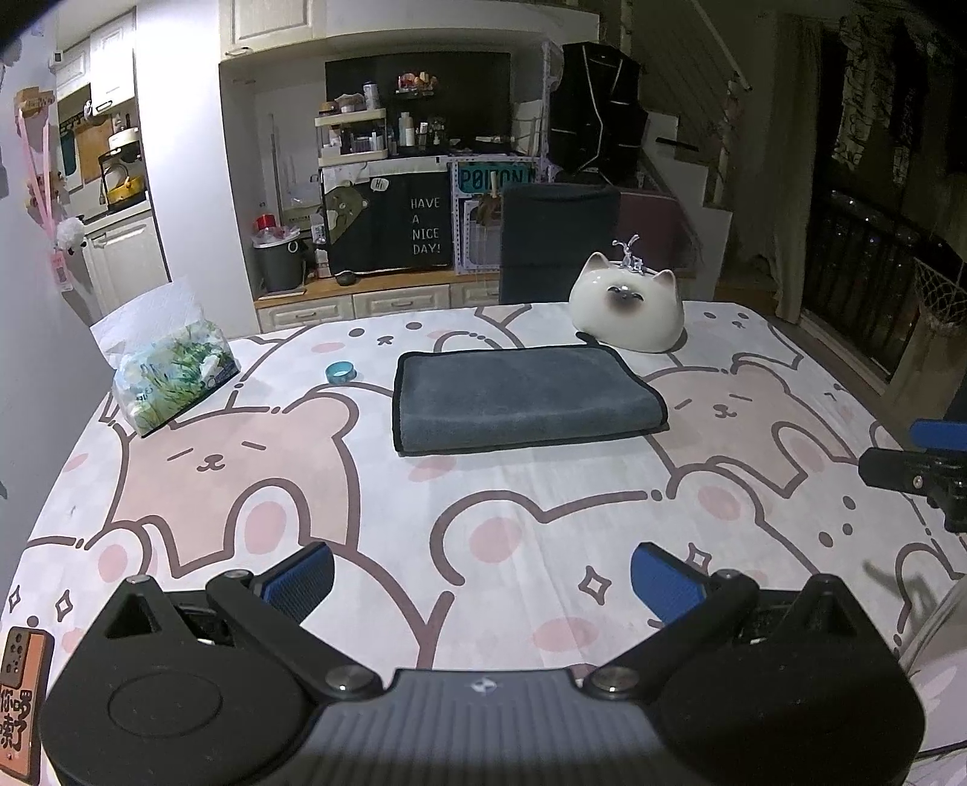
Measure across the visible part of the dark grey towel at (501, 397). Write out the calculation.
True span: about 29.6 cm
Edges: (392, 402), (656, 390)
Span in pixels = sqrt((656 - 392)^2 + (402 - 390)^2) = 264 px
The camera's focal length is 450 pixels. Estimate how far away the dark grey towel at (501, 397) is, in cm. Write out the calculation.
Depth = focal length * true span / span in pixels = 450 * 29.6 / 264 = 50.5 cm
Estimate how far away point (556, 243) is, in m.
1.236
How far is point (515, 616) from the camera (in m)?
0.320
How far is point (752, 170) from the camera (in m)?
2.163
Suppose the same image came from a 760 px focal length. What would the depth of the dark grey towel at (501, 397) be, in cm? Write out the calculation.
Depth = focal length * true span / span in pixels = 760 * 29.6 / 264 = 85.2 cm
